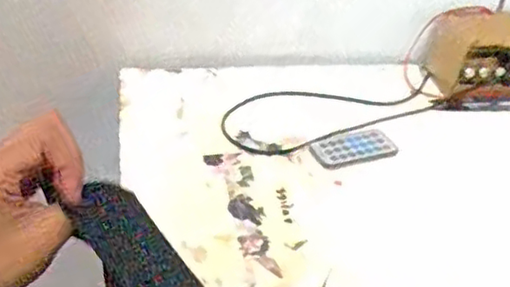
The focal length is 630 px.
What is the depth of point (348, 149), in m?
0.646
